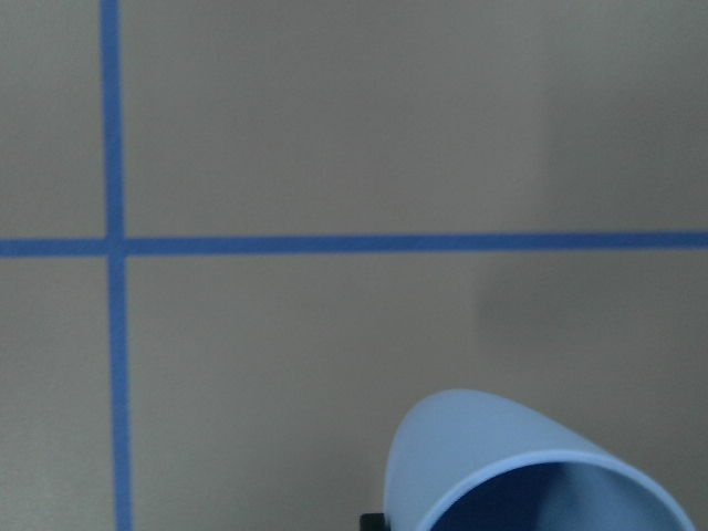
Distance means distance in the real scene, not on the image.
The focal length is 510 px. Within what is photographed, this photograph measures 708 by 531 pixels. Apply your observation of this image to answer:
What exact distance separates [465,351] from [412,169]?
109mm

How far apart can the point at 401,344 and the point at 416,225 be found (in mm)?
69

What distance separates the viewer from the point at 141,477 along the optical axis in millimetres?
297

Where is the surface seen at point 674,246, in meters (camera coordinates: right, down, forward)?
(0.188, -0.013, 0.301)

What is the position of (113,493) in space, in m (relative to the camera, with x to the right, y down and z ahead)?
(-0.139, 0.130, 0.297)

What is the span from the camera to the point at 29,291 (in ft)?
0.930

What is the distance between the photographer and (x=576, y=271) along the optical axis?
30.0 cm

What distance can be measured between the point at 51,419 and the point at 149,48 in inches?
8.41

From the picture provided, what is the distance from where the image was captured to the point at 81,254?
283 millimetres

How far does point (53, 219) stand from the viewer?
0.280 metres

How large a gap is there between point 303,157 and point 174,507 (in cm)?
21.5

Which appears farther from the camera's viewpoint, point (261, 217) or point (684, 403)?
point (684, 403)

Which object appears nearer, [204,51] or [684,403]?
[204,51]

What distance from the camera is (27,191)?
0.278 metres

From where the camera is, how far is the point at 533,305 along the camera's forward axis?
0.300 metres

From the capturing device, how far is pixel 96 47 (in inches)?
10.76

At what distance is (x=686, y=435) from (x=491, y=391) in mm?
126

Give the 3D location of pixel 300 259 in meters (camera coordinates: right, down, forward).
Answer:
(-0.031, -0.005, 0.290)

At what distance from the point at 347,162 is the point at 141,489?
223mm

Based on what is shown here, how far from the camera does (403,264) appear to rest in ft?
0.963

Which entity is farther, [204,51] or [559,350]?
[559,350]
